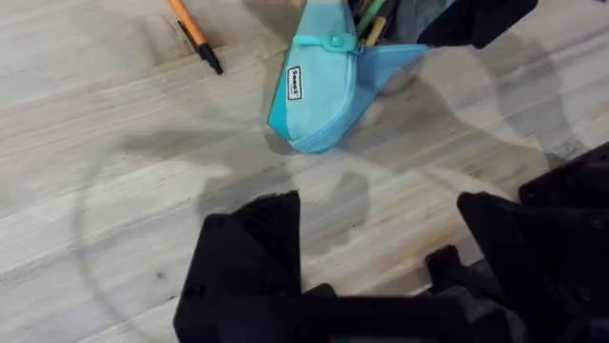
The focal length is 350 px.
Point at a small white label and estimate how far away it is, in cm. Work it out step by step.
Pixel: (295, 79)
Edges: (294, 67), (294, 99)
Size in the image = 99 - 67 = 32 px
Physical size ≈ 3.3 cm
Depth = focal length · physical size / size in the image = 350 · 3.3 / 32 = 36.1 cm
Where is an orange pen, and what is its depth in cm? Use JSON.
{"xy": [188, 27], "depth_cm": 34.7}
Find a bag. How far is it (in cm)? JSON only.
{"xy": [337, 71], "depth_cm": 31.8}
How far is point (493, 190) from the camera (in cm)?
47.2
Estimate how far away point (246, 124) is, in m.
0.38
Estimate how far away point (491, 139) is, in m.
0.47
